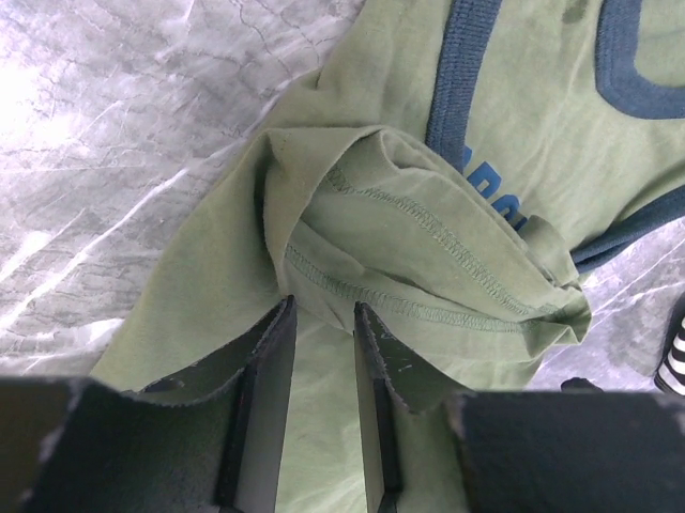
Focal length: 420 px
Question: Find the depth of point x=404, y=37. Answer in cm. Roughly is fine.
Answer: 13

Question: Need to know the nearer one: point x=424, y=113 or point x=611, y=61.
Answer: point x=424, y=113

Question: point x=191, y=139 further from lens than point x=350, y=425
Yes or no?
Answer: no

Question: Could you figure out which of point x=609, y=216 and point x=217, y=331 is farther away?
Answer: point x=609, y=216

